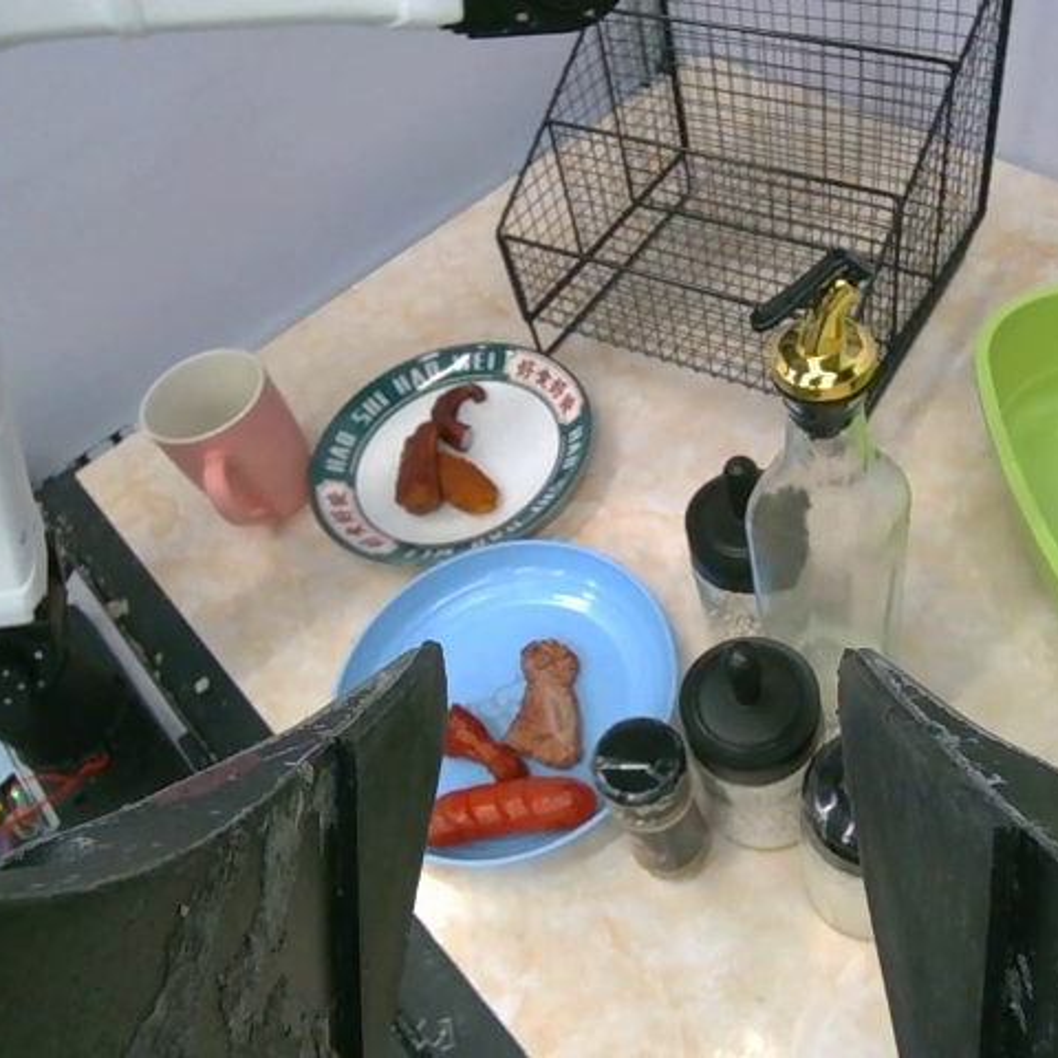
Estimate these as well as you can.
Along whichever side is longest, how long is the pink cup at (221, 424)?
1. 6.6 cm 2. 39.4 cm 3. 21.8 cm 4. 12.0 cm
4
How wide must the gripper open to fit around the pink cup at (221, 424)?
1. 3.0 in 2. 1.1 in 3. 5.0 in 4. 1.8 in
1
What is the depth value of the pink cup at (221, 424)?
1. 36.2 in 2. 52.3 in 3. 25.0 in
3
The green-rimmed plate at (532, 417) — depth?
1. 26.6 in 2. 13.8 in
1
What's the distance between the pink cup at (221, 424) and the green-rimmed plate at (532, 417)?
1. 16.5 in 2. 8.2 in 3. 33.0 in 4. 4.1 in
2
